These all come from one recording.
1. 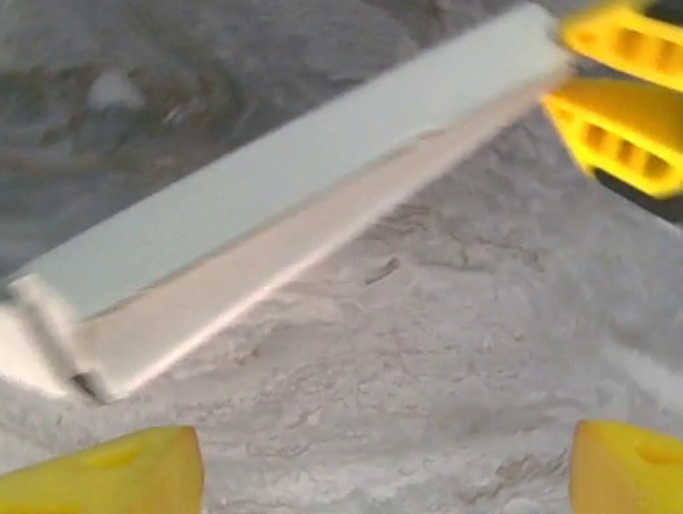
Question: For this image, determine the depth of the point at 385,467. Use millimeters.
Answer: roughly 316 mm

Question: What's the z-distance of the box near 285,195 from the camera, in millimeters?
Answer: roughly 164 mm

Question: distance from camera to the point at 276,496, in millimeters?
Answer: roughly 290 mm

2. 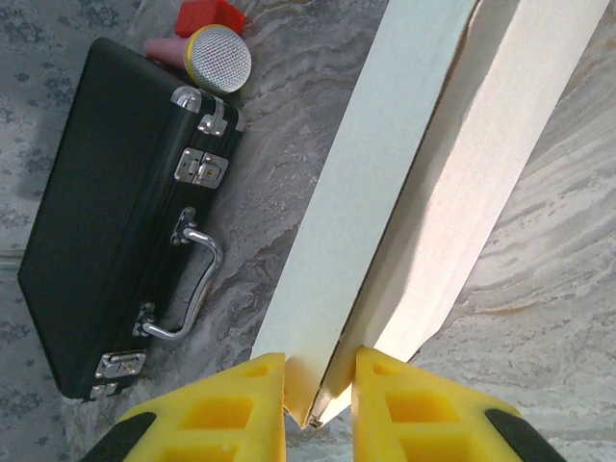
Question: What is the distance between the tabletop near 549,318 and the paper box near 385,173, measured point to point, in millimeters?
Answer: roughly 135 mm

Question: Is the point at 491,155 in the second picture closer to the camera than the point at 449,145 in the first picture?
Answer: yes

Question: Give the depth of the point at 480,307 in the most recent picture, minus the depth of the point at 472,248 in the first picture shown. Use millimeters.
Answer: -180 mm

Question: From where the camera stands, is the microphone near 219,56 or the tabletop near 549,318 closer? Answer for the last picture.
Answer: the tabletop

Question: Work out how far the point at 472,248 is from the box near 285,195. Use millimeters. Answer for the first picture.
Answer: roughly 224 mm

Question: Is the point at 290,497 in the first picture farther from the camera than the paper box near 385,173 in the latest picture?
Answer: yes

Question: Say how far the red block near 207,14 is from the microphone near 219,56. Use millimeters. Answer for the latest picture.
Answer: roughly 59 mm

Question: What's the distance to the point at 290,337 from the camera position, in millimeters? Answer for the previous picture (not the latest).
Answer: roughly 308 mm

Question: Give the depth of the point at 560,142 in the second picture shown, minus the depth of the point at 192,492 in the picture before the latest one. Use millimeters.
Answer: 82 mm

